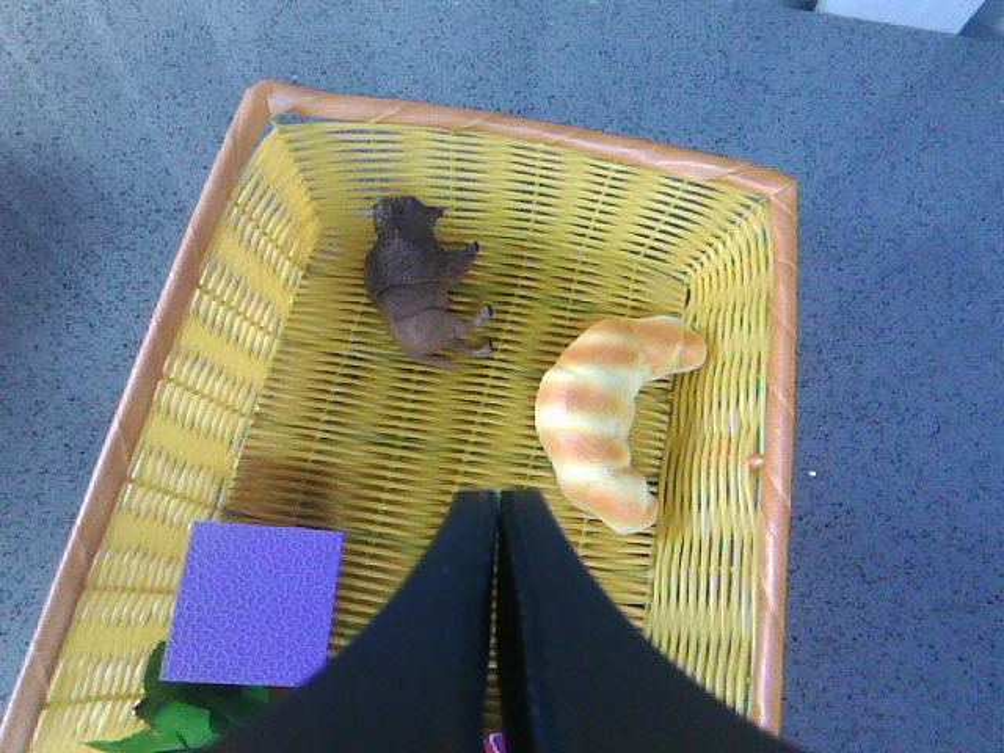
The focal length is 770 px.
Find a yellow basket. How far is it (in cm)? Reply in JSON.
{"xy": [273, 407], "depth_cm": 39.7}
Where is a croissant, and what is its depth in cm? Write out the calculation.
Location: (584, 414)
Endpoints: (580, 507), (639, 318)
Span in the image = √((639 − 580)² + (507 − 318)²) = 198 px
Actual span ≈ 9.9 cm
Distance = focal length × actual span ÷ span in the image = 770 × 9.9 ÷ 198 = 38.5 cm
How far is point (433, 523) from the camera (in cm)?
38.5
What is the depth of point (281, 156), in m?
0.395
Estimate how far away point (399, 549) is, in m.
0.379
